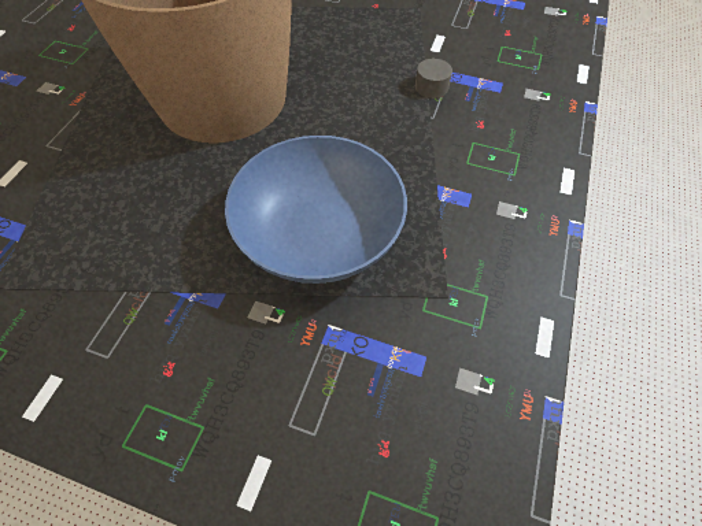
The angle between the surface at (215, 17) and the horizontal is 86 deg.
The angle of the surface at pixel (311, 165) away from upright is 42 deg.
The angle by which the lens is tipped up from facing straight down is 31 deg.
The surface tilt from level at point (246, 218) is 50 deg.
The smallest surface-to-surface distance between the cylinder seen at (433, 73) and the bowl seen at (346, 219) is 16 centimetres.
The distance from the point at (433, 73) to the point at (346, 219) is 24 centimetres.
